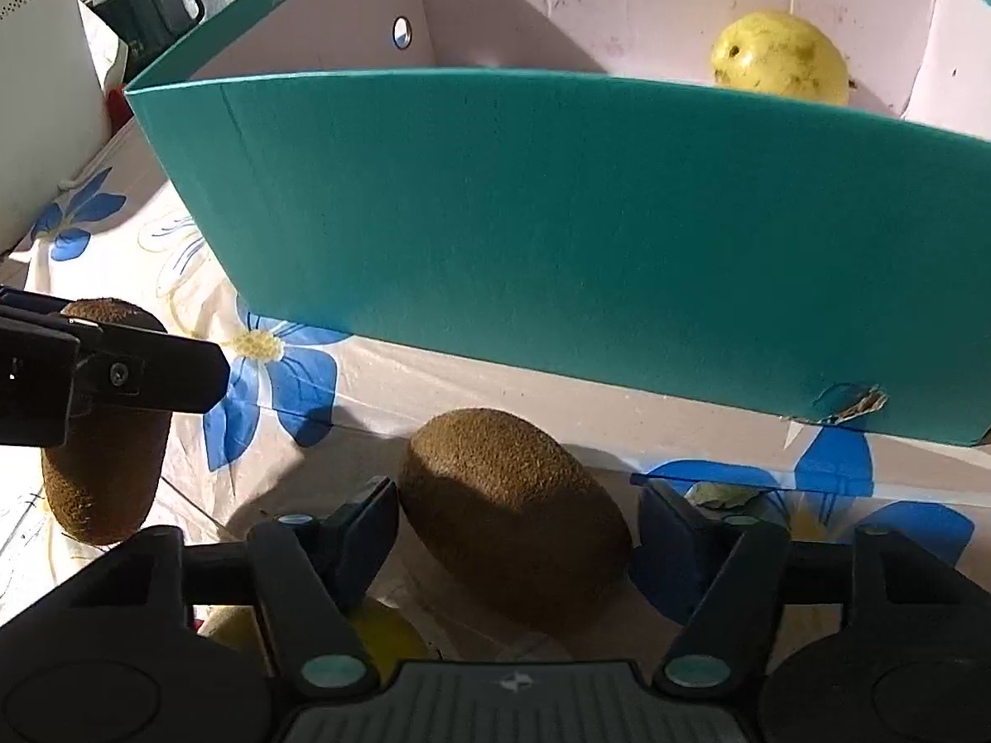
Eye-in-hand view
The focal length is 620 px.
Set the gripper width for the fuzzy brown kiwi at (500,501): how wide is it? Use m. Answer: Roughly 0.04 m
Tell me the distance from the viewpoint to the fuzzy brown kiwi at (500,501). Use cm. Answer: Roughly 12 cm
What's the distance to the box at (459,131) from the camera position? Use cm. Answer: Roughly 13 cm
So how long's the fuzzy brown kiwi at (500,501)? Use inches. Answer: Roughly 2 in
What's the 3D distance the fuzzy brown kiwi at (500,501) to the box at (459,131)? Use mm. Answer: Roughly 81 mm
